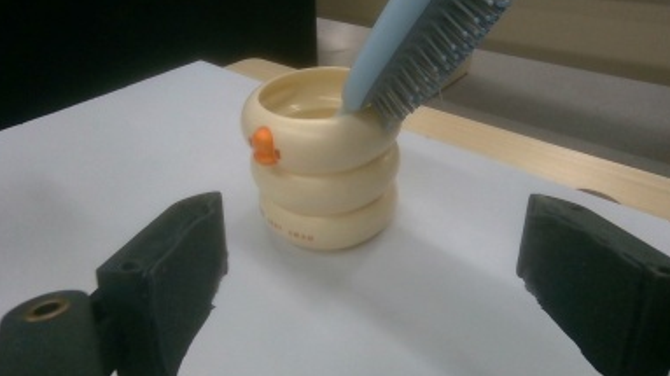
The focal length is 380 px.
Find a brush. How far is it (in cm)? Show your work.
Position in the image: (441, 13)
Edges: (387, 7), (459, 65)
Span in pixels = √((459 - 387)² + (65 - 7)²) = 92 px
Physical span ≈ 4.2 cm
Depth = focal length · physical span / span in pixels = 380 · 4.2 / 92 = 17.3 cm
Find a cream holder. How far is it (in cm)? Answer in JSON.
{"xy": [326, 153], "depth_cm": 21.7}
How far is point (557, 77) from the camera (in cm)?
199.4
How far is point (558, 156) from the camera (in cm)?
38.6
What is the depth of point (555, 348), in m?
0.208
